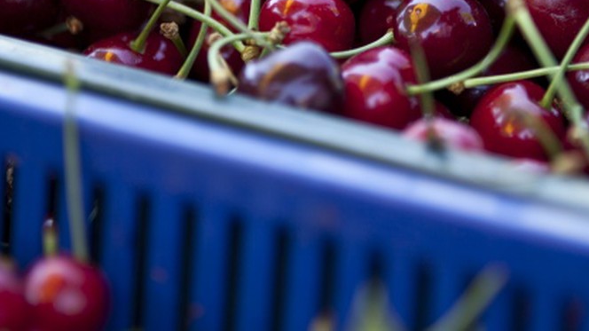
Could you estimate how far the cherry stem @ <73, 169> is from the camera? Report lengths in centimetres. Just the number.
30.4
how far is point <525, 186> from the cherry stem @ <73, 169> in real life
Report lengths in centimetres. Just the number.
8.7
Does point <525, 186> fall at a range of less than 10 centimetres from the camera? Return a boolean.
false
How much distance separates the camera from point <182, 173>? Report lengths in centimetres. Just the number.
30.1
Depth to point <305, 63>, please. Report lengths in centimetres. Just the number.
31.6
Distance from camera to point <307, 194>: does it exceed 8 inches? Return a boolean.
true
